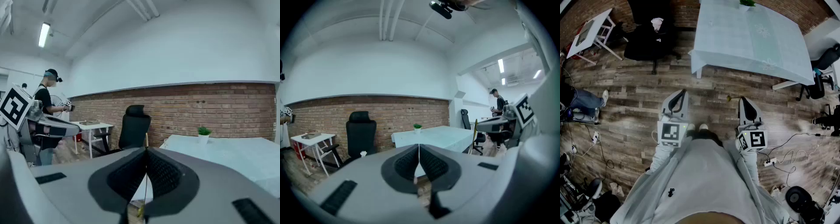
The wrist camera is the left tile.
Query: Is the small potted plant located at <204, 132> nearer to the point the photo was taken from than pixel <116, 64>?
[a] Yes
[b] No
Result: a
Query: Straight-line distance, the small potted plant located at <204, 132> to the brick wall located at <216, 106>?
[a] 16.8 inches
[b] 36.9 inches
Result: a
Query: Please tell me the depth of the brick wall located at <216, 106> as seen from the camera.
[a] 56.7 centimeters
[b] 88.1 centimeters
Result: b
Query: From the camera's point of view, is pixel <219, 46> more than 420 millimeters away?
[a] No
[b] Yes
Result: b
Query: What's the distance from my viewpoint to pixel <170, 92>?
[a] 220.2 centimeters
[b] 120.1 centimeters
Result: b
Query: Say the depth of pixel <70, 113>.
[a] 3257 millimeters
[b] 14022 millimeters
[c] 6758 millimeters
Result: a
